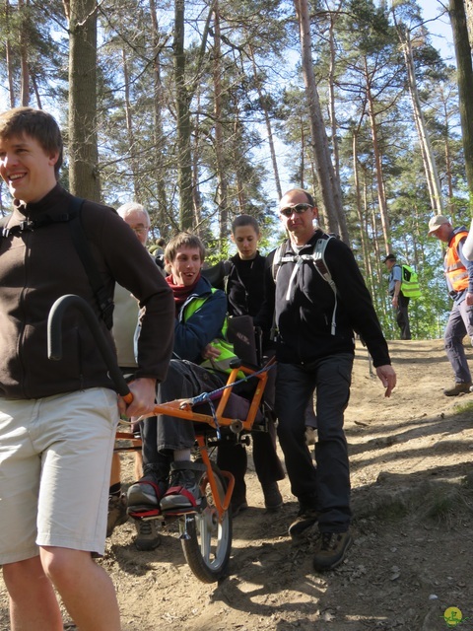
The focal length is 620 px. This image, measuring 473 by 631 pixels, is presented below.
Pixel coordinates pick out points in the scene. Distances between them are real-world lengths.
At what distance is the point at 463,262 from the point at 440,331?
14.9 m

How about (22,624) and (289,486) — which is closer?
(22,624)

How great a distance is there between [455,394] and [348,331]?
4274 millimetres

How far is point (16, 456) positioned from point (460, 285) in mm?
6317

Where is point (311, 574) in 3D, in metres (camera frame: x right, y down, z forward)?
(0.41, 1.40, 3.36)

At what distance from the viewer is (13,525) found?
2008mm

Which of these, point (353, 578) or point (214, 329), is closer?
point (353, 578)

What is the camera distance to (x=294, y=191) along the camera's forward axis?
4.02 meters

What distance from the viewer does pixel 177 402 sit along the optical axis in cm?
332

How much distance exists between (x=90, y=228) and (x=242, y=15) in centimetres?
1392

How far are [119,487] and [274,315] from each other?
1622 millimetres

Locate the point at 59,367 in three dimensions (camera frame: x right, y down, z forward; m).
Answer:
(-0.57, 0.17, 2.01)

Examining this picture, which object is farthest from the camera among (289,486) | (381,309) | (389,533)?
(381,309)

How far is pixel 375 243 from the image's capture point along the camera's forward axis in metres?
37.3

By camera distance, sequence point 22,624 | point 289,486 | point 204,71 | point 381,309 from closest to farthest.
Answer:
1. point 22,624
2. point 289,486
3. point 204,71
4. point 381,309

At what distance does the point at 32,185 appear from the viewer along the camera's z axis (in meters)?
2.11

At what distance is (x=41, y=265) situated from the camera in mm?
2061

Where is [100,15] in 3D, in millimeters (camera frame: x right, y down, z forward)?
(-1849, -4064, 8430)

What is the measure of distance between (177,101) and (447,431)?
25.9ft

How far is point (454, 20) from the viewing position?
12.9 m

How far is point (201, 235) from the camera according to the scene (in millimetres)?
11969

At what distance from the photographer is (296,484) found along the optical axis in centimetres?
394

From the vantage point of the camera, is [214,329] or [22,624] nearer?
[22,624]
